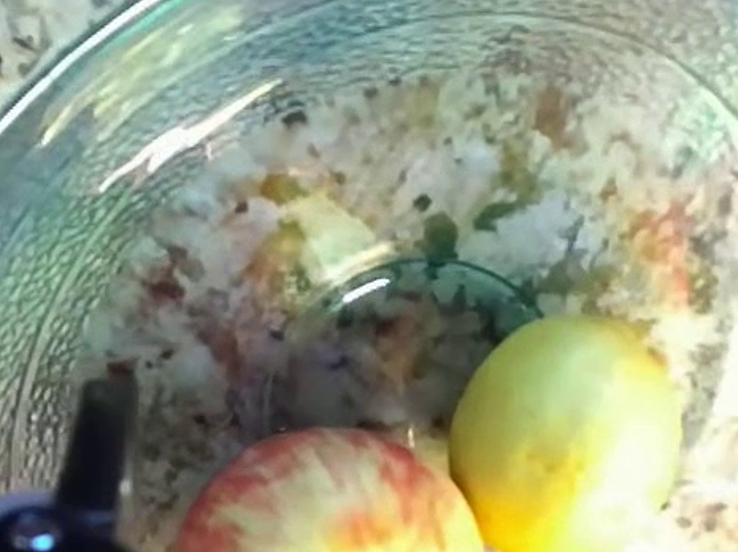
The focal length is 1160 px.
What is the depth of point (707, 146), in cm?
32.7
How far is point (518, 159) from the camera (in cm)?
32.3
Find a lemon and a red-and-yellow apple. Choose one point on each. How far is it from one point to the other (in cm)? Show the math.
Lemon: pixel (564, 435), depth ≈ 29.3 cm
Red-and-yellow apple: pixel (332, 527), depth ≈ 27.5 cm
Gap across the image ≈ 6.3 cm
Depth gap = 29.3 − 27.5 = 1.8 cm
Straight-line distance = √(gap across the image² + depth gap²) = √(6.3² + 1.8²) = 6.6 cm
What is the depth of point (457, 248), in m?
0.331
